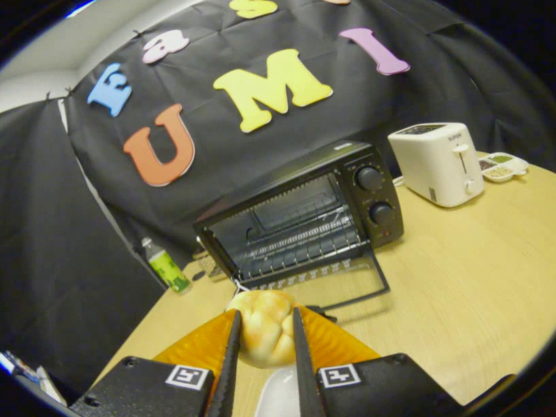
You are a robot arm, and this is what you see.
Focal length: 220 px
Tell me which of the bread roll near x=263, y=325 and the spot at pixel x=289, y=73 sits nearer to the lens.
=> bread roll near x=263, y=325
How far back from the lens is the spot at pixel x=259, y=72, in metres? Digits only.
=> 0.675
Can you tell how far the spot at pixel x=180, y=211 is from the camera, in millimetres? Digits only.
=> 786
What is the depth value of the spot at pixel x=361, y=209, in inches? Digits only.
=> 12.9
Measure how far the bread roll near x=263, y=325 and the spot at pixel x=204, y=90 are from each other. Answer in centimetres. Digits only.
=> 88.6
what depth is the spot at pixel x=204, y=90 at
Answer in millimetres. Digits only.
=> 707
